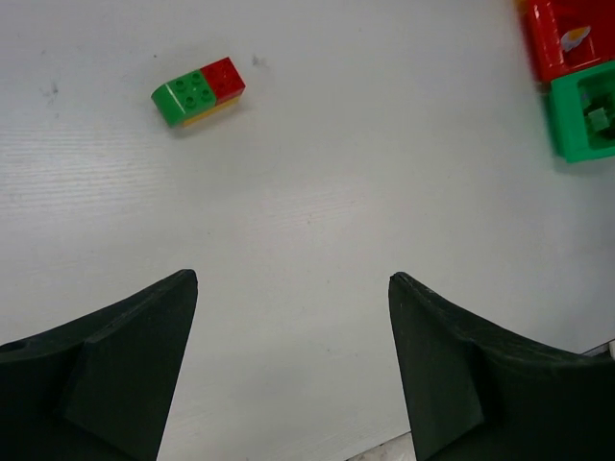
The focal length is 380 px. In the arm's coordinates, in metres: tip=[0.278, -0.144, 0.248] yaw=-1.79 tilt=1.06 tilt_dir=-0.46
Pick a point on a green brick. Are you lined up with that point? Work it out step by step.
Green brick: at (184, 96)
Going straight down, the gripper lands at: (204, 281)
Gap right in the image ~ -0.030 m
Gap up in the image ~ 0.161 m
Image right, in the arm's axes = (cos(yaw), sin(yaw)) = (cos(-1.79), sin(-1.79)) = (-0.217, -0.976)
Image up, in the arm's axes = (-sin(yaw), cos(yaw)) = (0.976, -0.217)
Move = gap right * image right + gap up * image up = -0.030 * (-0.217, -0.976) + 0.161 * (0.976, -0.217) = (0.164, -0.006) m
Goal = tip + move = (0.278, -0.144) + (0.164, -0.006) = (0.442, -0.150) m
Distance to move = sqrt(0.164**2 + (-0.006)**2) = 0.164 m
Lined up (within 0.02 m)? 0.164 >= 0.02, so no
